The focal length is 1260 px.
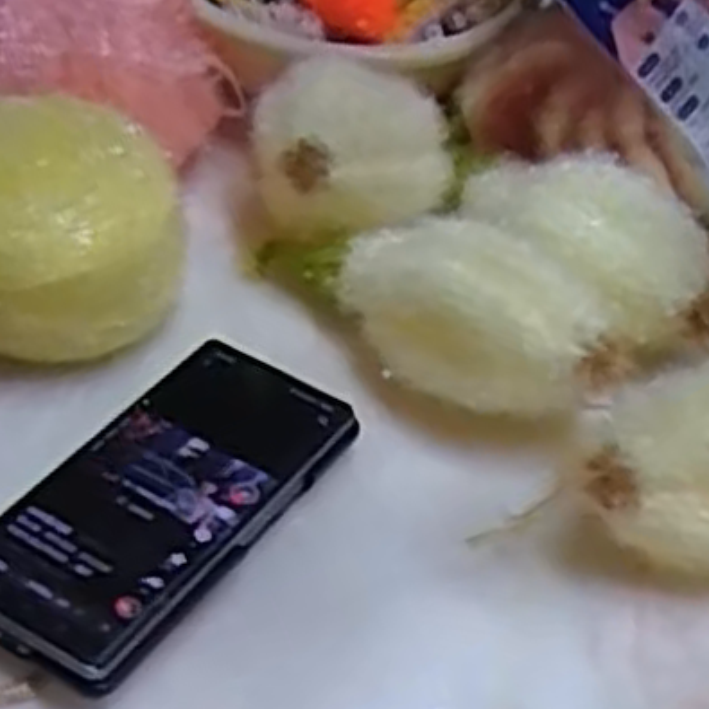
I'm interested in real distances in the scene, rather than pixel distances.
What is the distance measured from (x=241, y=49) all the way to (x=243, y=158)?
0.050 metres

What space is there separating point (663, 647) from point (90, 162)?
11.39 inches

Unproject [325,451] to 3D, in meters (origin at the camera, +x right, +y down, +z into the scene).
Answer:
(-0.011, 0.037, 0.483)

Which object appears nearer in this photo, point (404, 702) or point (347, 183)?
point (404, 702)

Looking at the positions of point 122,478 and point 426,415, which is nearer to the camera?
point 122,478

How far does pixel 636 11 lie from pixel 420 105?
105mm

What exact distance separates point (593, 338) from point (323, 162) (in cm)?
13.8

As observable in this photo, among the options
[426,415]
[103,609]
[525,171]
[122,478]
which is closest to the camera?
[103,609]

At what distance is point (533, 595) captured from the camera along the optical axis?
46.0 cm

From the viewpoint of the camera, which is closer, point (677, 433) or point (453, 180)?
point (677, 433)

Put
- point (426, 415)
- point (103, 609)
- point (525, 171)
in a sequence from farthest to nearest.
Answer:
point (525, 171) → point (426, 415) → point (103, 609)

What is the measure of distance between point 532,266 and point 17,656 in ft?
0.795

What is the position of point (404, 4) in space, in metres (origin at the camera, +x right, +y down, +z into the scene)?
(0.023, -0.165, 0.633)

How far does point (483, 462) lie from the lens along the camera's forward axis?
507mm

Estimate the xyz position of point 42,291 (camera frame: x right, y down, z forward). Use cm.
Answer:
(-12.0, -2.4, 48.7)

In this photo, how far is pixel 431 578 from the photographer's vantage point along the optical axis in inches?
18.18

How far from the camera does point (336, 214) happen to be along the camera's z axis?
55.4 cm

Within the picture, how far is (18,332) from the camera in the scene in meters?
0.498

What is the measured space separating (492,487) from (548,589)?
0.165 ft

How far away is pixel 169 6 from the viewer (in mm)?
593

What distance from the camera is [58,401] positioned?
504 millimetres

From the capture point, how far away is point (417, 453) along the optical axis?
0.514 metres

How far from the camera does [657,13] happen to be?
596 millimetres
